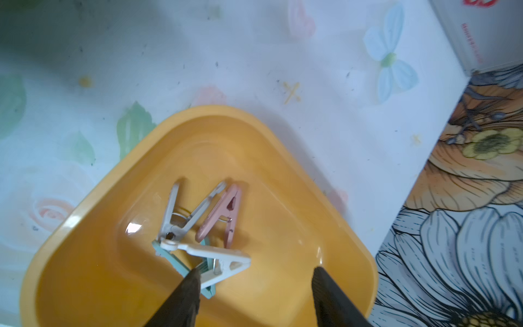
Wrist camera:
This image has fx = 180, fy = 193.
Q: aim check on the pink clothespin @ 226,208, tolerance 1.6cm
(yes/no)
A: no
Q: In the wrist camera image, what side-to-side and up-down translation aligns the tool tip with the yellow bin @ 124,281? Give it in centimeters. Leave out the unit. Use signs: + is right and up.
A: (-10.9, -5.4)
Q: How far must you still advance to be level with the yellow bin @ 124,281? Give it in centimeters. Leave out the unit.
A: 3.3
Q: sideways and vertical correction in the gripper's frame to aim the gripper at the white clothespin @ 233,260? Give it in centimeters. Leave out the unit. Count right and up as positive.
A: (-2.2, -4.8)
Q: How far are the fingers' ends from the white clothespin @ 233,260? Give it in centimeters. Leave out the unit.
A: 7.1
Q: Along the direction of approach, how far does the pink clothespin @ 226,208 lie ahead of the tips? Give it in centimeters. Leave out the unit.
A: 7.1
